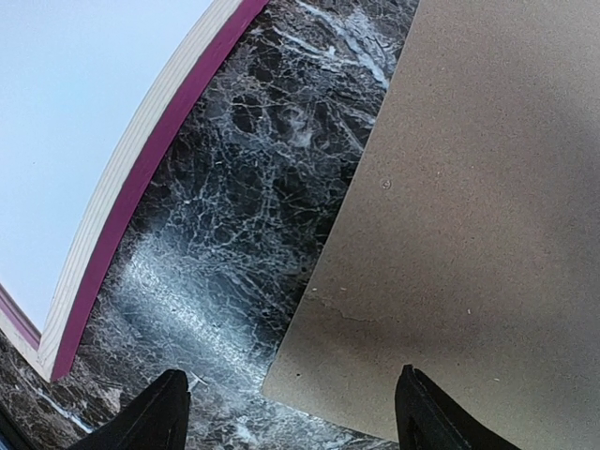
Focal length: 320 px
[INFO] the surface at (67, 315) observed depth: 13 cm.
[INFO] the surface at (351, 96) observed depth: 14 cm.
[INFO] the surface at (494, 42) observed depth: 12 cm.
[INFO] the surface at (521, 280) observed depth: 12 cm.
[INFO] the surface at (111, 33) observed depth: 15 cm.
